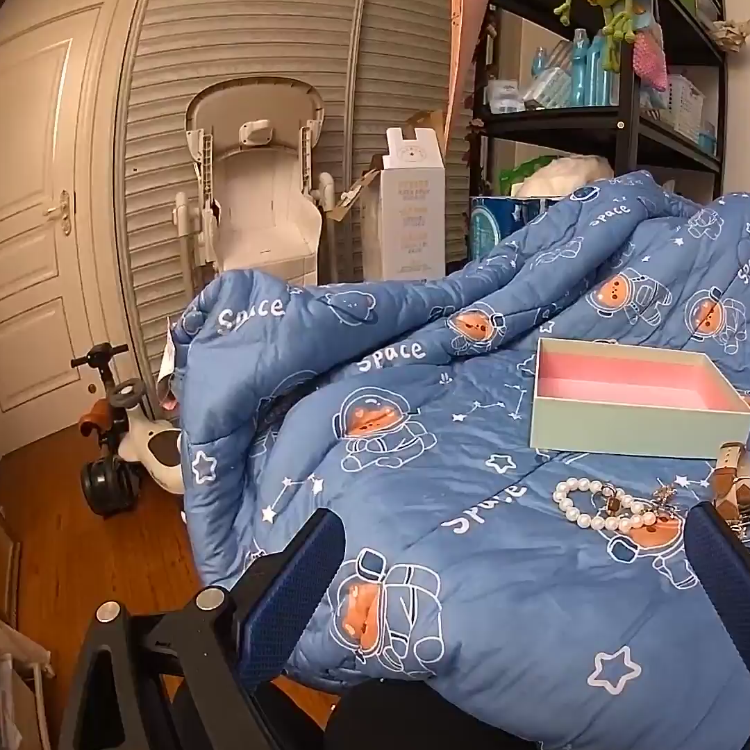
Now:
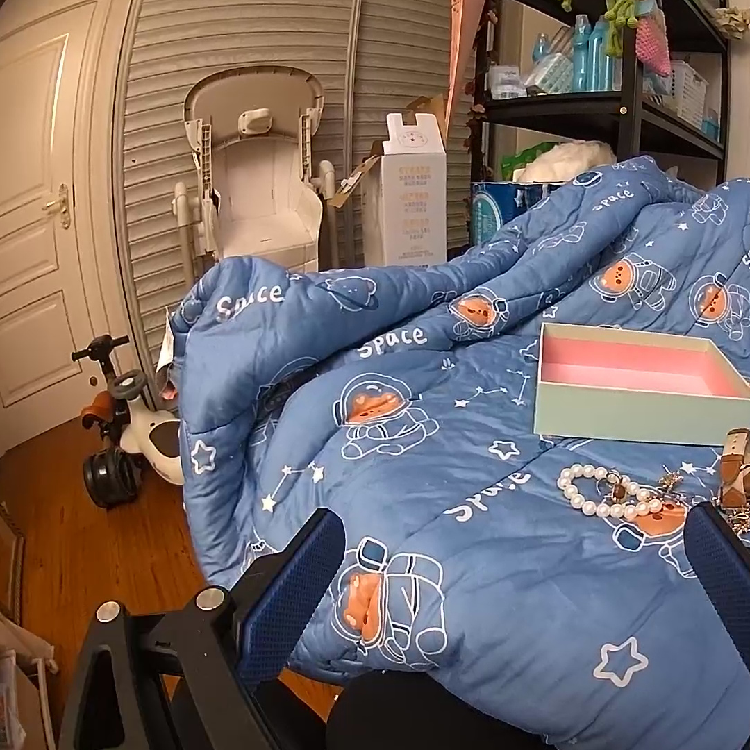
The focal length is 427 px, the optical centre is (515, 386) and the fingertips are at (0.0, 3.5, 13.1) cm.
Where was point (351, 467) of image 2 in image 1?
[350, 479]
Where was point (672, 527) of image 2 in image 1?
[666, 539]
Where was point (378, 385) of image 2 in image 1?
[377, 398]
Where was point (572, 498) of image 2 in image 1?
[567, 511]
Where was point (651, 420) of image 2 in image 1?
[646, 434]
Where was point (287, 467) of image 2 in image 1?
[287, 479]
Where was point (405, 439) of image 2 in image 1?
[404, 453]
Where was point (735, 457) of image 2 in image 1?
[728, 470]
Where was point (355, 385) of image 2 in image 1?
[355, 399]
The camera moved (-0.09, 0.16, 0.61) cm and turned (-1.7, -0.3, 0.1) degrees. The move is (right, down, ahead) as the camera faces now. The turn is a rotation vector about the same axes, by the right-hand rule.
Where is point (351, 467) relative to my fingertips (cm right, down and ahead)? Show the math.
Match in image 1: (350, 479)
Lens distortion: small
With the camera's turn undone = (350, 479) rotated by (1.7, 0.3, -0.1) degrees = (354, 466)
Disparity in x = 354 - 351 = 3 px, too small to triangulate
Depth ≈ 28.9 cm
Right of the camera ≈ -11.9 cm
Down from the camera ≈ 5.8 cm
Offset = (right, down, depth) - fingertips = (-11.9, 5.8, 28.9) - (0.0, 3.5, 13.1) = (-11.9, 2.3, 15.8) cm
Between the fingers? no
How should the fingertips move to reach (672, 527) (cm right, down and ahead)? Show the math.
Match in image 1: (666, 539)
Lens distortion: too large to triangulate
Depth ≈ 25.7 cm
Right of the camera ≈ 10.4 cm
Down from the camera ≈ 9.3 cm
Offset = (right, down, depth) - fingertips = (10.4, 9.3, 25.7) - (0.0, 3.5, 13.1) = (10.4, 5.8, 12.6) cm
Between the fingers? no
